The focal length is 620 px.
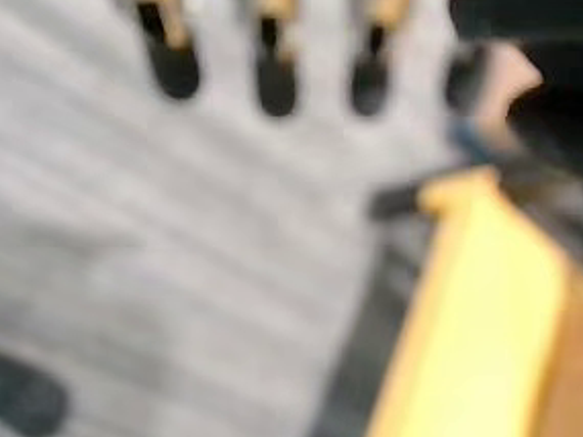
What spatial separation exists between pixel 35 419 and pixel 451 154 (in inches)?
25.59

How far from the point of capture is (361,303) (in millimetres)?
774

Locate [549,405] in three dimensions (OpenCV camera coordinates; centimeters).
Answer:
(25.4, 18.4, 60.1)

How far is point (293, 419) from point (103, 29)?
1.532 feet

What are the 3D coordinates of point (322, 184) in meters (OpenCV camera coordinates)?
(0.039, -0.042, 0.766)

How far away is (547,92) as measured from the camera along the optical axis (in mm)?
69

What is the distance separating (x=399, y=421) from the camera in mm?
543

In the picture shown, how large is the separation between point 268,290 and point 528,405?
295 mm

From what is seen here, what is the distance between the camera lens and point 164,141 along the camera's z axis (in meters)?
0.654

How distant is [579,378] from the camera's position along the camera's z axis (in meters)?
0.590

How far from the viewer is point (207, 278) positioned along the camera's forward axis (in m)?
0.659

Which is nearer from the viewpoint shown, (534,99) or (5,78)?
(534,99)

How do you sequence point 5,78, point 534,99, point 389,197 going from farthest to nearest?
1. point 389,197
2. point 5,78
3. point 534,99

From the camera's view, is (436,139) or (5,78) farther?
(436,139)

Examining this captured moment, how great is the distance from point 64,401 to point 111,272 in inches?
4.92

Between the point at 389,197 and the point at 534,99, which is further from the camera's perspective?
the point at 389,197

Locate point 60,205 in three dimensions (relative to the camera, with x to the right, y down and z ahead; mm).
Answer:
(-217, -13, 585)

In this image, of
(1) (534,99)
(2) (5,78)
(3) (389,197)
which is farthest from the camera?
(3) (389,197)

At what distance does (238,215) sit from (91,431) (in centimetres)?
26.7

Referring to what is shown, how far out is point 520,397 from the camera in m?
0.600

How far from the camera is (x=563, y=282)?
2.159 ft

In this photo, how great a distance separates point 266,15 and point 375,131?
0.708m

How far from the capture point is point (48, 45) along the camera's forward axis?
0.598m
